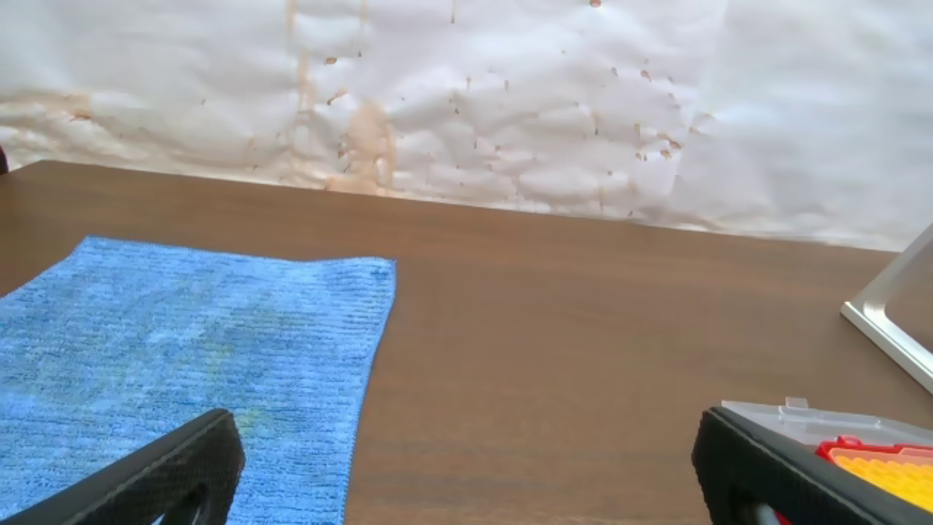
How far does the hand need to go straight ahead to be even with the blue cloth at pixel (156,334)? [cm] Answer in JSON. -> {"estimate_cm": 20.1}
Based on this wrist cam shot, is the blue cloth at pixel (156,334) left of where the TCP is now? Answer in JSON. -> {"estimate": true}
